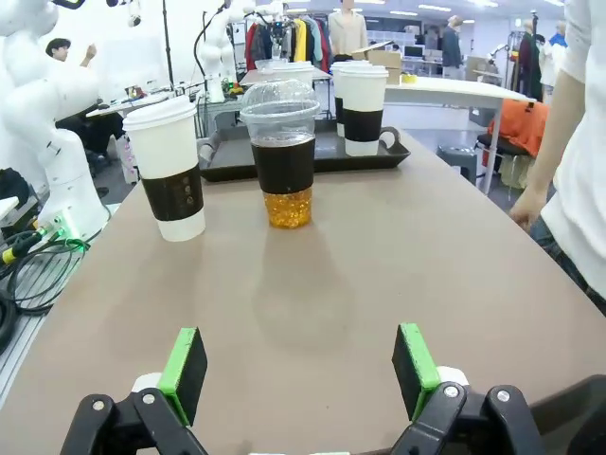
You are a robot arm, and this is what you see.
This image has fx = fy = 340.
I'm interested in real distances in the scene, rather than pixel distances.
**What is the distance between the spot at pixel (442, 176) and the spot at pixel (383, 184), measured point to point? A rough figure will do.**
approximately 0.12 m

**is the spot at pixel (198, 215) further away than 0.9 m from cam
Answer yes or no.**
no

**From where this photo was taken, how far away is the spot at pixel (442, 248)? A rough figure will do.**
approximately 0.37 m

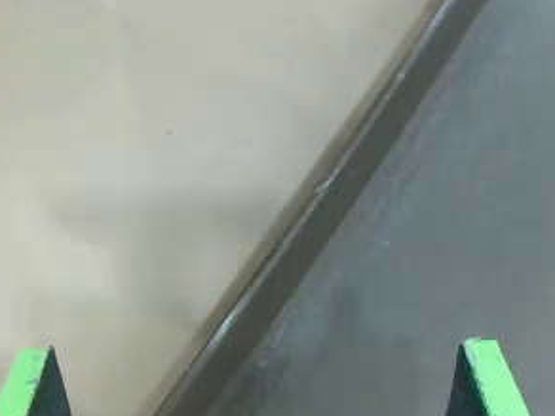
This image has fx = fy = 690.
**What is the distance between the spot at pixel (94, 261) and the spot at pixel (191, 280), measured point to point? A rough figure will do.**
approximately 0.04 m

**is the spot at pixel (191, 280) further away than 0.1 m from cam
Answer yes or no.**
yes

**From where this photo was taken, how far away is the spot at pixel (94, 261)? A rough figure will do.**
approximately 0.24 m

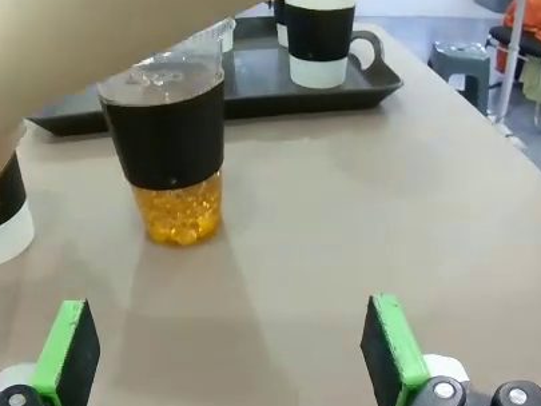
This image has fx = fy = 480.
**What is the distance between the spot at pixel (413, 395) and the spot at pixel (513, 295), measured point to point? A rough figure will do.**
approximately 0.21 m

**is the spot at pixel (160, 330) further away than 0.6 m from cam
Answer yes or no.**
no

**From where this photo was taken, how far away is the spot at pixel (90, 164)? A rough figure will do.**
approximately 0.41 m

